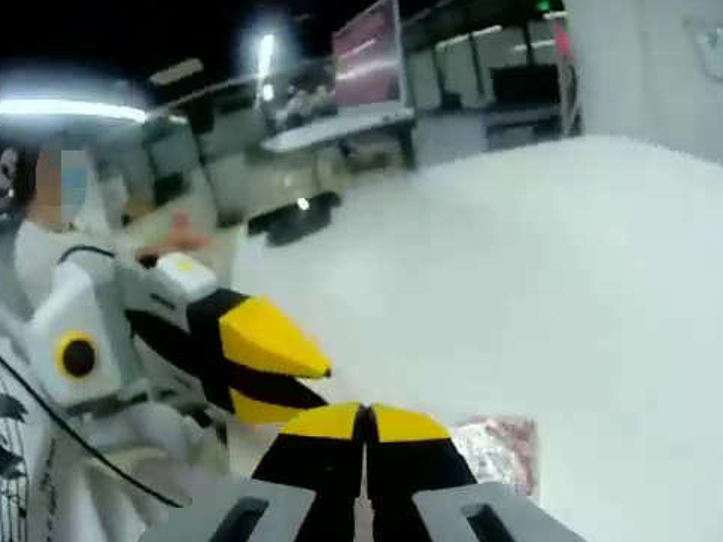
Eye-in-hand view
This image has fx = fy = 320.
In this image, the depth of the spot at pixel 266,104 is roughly 4.03 meters.
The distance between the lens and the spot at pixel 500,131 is 1.99 meters.
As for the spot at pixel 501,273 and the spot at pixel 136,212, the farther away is the spot at pixel 136,212.
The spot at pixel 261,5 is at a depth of 0.59 meters.
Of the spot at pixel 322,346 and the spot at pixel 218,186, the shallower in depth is the spot at pixel 322,346.
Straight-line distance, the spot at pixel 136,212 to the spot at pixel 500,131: 5.23 meters.
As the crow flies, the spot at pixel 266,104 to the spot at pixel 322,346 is 4.74 meters.
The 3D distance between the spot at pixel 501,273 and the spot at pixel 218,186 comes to 3.78 meters.
